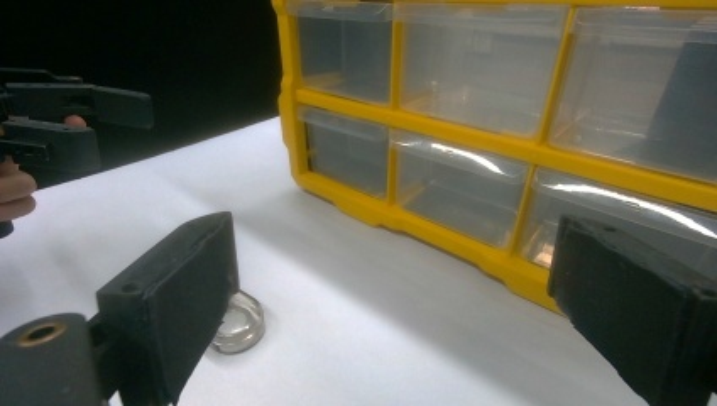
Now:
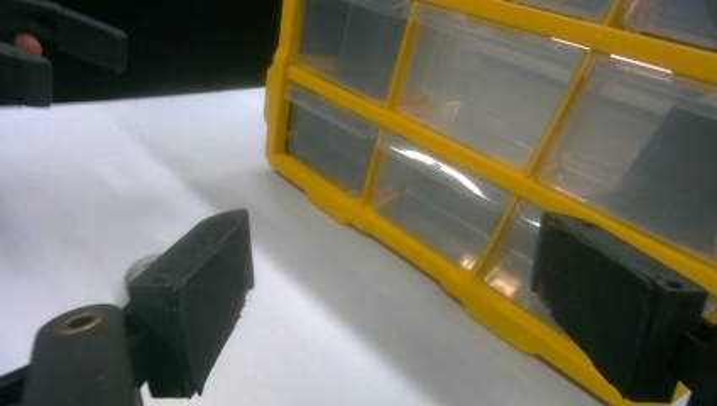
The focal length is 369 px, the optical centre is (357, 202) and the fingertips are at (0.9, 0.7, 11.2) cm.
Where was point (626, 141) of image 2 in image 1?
[649, 82]
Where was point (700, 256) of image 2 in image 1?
out of view
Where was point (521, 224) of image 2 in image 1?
[543, 191]
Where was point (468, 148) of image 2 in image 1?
[476, 128]
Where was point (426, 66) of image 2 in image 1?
[422, 60]
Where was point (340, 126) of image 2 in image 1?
[353, 134]
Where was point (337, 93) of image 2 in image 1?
[343, 105]
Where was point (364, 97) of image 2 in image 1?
[368, 102]
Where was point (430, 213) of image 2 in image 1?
[455, 200]
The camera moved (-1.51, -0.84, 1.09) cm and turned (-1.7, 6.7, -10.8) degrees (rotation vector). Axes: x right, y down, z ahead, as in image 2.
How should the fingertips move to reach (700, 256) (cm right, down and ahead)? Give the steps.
Match in image 1: out of view, so can't triangulate
Estimated depth ≈ 19.7 cm
Right of the camera ≈ 18.5 cm
Down from the camera ≈ 2.9 cm
Offset = (right, down, depth) - fingertips = (18.5, 2.9, 19.7) - (0.9, 0.7, 11.2) = (17.6, 2.2, 8.5) cm
Between the fingers? no
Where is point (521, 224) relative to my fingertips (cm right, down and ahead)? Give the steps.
Match in image 1: (543, 191)
Lens distortion: small
Without the rotation = (543, 191) rotated by (1.7, -6.7, 10.8) degrees = (492, 210)
Shift in x = 492 - 521 = -29 px
Pixels from centre = 492 - 357 = 135 px
Depth = (focal length * move right - pixels from centre * move ahead) / shift = (369 * (-1.51) - 135 * 1.09) / (-29) = (-557.19 - 147.15) / (-29) = -704.34 / (-29) = 24.3 cm
Right of the camera = (x - centre x) * depth / focal length = (521 - 357) * 24.3 / 369 = 10.8 cm
Down from the camera = (y - centre y) * depth / focal length = (224 - 202) * 24.3 / 369 = 1.4 cm
Offset = (right, down, depth) - fingertips = (10.8, 1.4, 24.3) - (0.9, 0.7, 11.2) = (9.9, 0.7, 13.1) cm
Between the fingers? no
